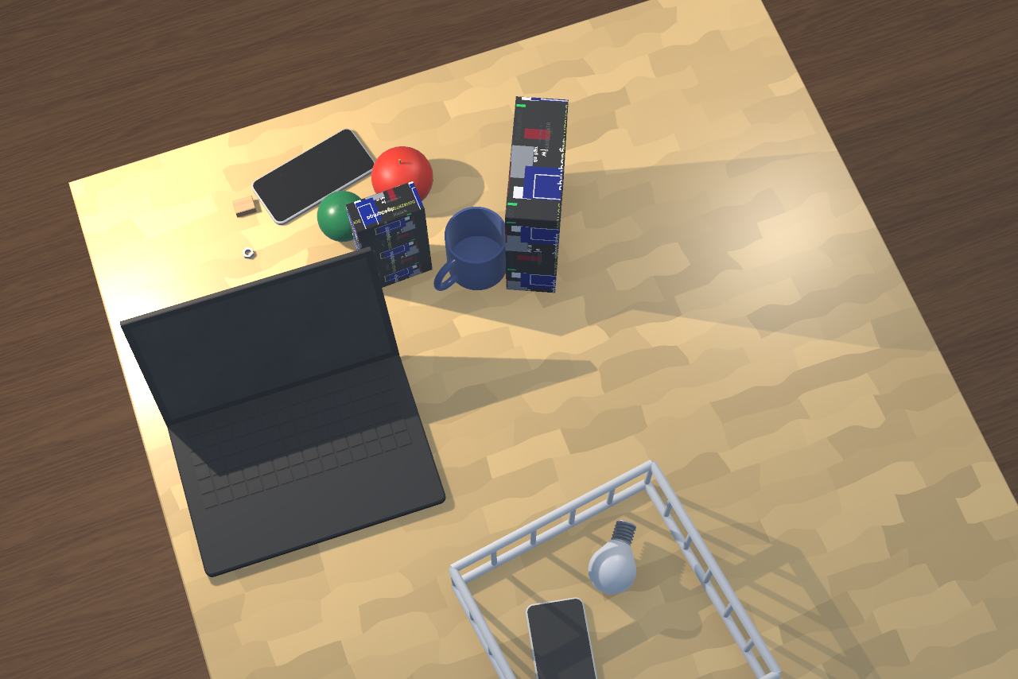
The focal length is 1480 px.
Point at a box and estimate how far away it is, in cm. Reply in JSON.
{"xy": [393, 232], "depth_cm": 180.1}
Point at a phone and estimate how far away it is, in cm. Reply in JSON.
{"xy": [313, 176], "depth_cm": 198.3}
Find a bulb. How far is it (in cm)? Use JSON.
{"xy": [615, 561], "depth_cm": 173.7}
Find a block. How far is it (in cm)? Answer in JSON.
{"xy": [244, 206], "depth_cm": 196.2}
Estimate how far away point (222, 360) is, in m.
1.80
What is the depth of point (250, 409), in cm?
185.6
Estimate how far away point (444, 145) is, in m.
2.01
